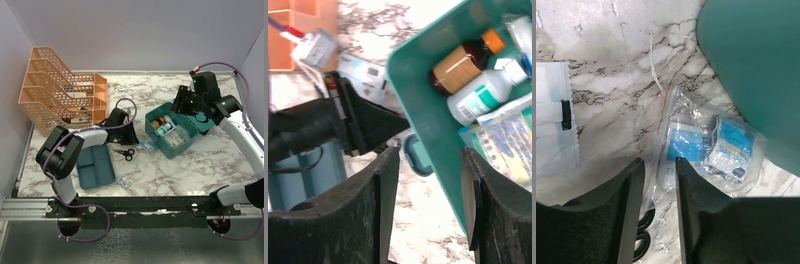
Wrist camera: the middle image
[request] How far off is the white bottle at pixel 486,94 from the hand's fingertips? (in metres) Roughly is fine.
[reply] 0.19 metres, roughly.
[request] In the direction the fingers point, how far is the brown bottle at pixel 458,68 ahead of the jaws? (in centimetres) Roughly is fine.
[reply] Approx. 18 centimetres.
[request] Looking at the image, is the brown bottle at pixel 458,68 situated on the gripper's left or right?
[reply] Right, that's it.
